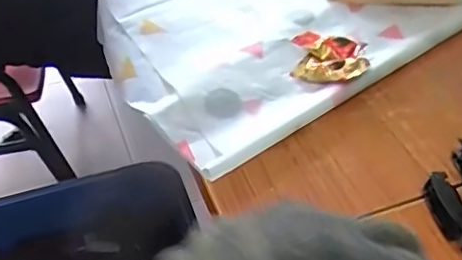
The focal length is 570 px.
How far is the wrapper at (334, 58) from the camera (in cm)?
52.1
